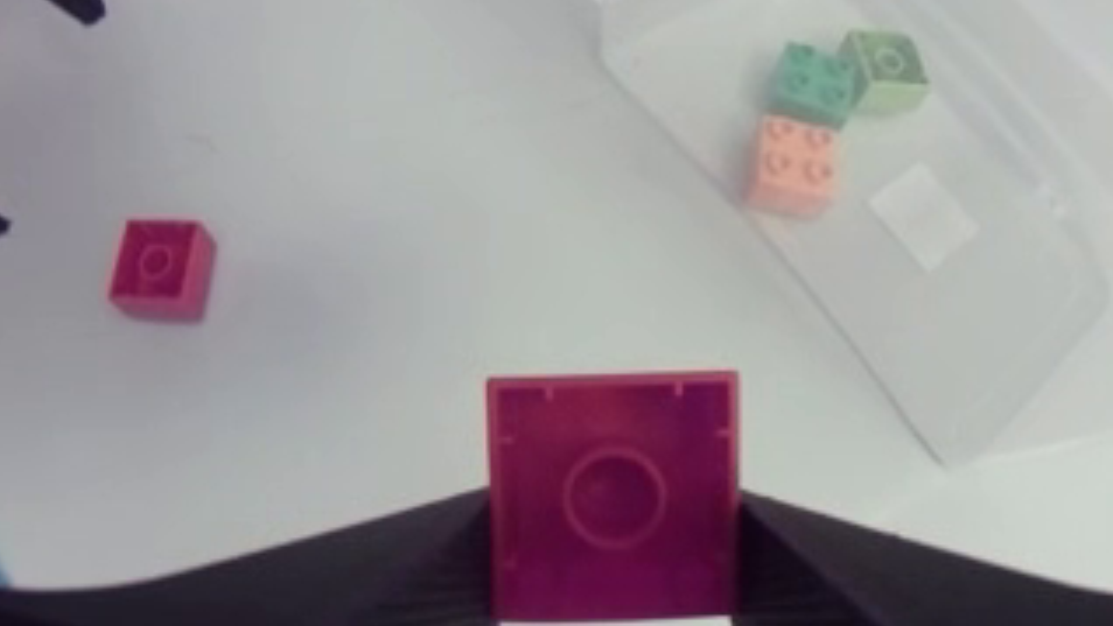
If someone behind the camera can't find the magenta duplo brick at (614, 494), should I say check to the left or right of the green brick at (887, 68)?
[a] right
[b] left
b
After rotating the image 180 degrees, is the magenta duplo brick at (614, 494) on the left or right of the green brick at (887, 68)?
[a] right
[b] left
a
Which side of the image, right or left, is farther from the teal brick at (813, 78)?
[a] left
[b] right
a
